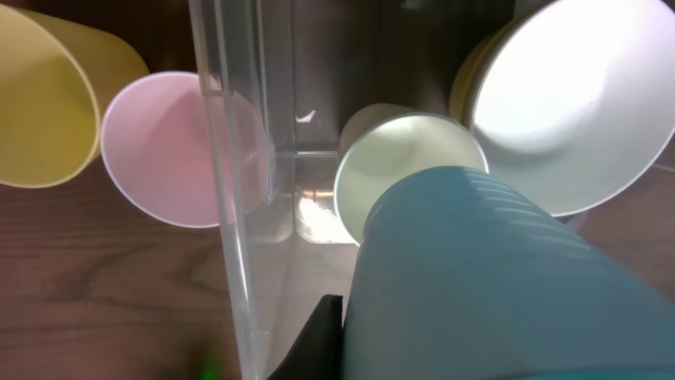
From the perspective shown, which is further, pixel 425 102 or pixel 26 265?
pixel 26 265

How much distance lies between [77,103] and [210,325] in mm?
208

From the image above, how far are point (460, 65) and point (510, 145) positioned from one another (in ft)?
0.216

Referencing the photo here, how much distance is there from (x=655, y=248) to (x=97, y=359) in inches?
20.90

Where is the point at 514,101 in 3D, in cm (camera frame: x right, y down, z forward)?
(11.8, -6.0, 23.1)

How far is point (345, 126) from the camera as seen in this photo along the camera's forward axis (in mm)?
233

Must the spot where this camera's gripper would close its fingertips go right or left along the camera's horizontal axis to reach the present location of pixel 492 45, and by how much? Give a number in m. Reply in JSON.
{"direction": "right", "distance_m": 0.081}

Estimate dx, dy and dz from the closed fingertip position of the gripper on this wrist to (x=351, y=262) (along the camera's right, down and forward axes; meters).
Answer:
(0.011, 0.028, 0.199)

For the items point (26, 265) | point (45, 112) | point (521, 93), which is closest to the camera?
point (45, 112)

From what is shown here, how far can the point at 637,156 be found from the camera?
0.204m

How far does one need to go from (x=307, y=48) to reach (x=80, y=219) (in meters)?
0.212

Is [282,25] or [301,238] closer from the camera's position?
[282,25]

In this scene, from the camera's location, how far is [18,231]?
0.257 m

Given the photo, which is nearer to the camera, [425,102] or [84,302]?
[425,102]

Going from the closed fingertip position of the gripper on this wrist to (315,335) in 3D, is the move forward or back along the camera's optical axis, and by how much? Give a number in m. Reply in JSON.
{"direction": "back", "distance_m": 0.026}

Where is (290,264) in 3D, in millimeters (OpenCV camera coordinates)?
(-42, 62, 290)

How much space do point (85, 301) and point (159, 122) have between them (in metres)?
0.204

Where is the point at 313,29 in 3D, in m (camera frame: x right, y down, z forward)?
(-0.017, -0.101, 0.215)

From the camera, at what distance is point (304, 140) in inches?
9.63

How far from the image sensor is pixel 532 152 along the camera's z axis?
0.789 ft

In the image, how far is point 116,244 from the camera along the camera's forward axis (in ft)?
0.881

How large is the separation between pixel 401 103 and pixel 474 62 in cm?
5.6

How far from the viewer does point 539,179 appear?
0.752 ft

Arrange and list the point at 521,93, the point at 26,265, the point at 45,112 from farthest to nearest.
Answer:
the point at 26,265 > the point at 521,93 > the point at 45,112

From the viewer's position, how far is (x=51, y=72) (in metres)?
0.201

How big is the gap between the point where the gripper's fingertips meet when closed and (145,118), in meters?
0.141

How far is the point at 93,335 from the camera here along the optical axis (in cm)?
30.4
